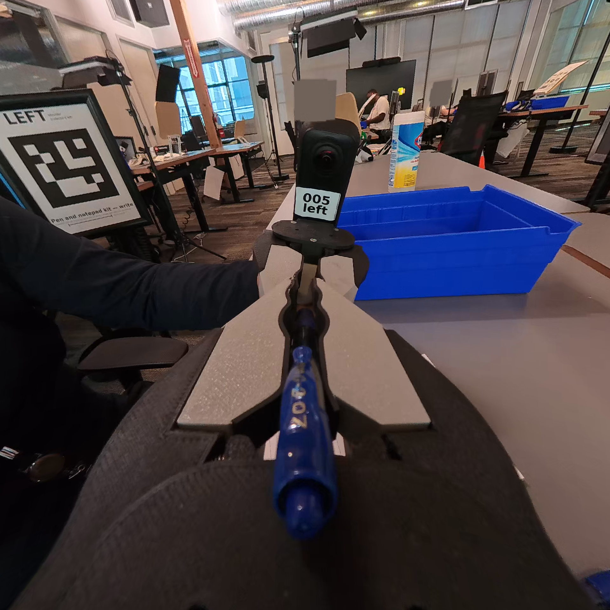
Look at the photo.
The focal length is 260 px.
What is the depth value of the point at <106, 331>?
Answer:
Depth: 131.8 cm.
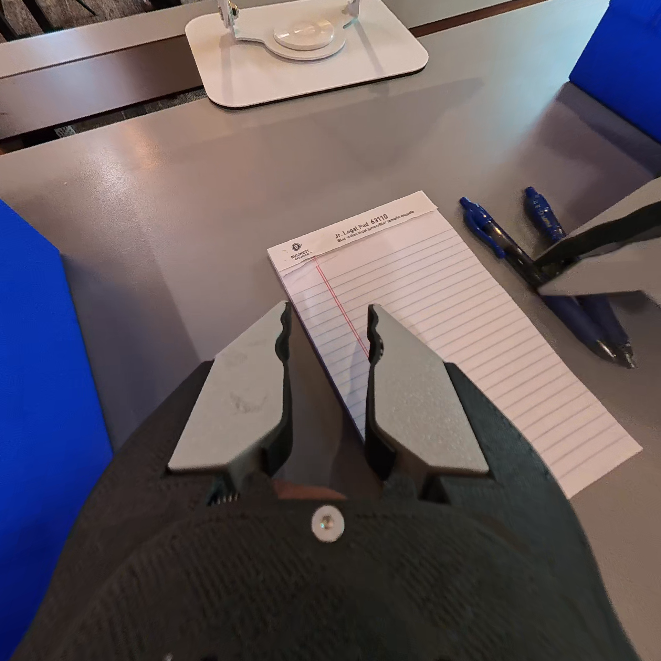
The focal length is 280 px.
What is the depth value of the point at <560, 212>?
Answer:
Depth: 21.1 cm.
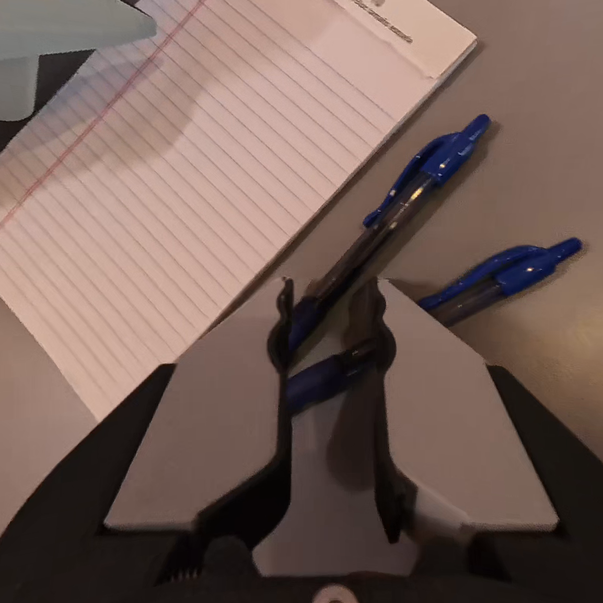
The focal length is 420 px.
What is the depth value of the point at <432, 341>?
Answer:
Depth: 10.0 cm.
